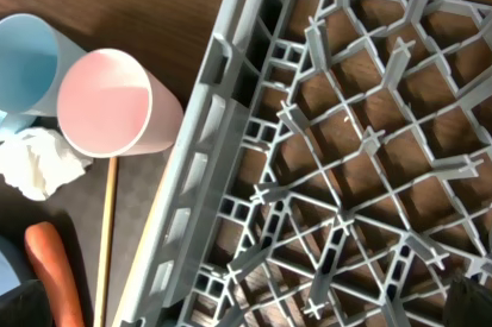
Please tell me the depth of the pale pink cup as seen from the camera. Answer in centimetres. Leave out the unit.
31.5
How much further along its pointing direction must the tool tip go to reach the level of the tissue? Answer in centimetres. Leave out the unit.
24.6
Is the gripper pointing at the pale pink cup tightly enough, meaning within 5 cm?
no
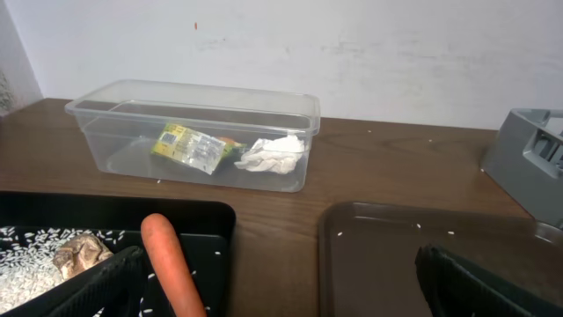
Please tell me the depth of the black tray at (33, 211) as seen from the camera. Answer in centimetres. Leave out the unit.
30.5
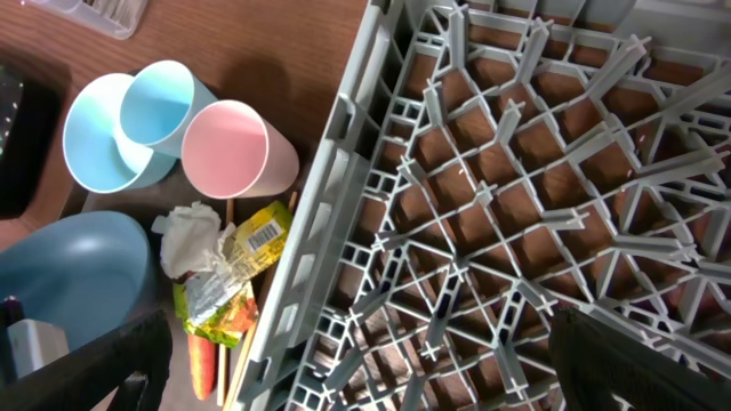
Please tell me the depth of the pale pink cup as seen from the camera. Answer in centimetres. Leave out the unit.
32.6
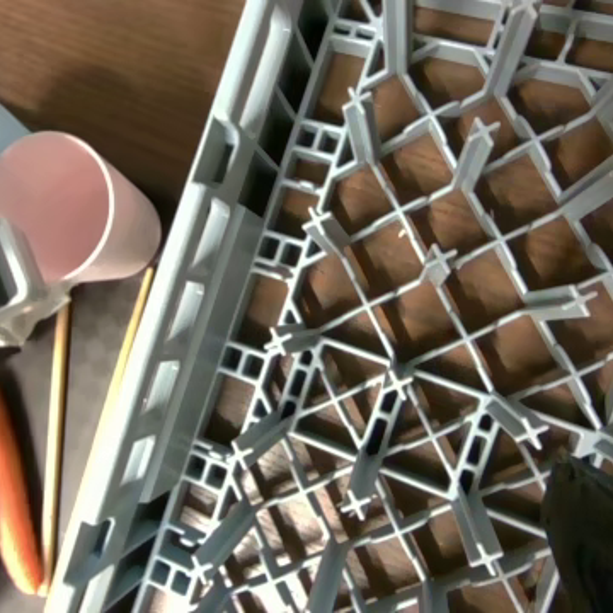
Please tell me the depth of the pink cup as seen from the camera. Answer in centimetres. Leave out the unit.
31.0
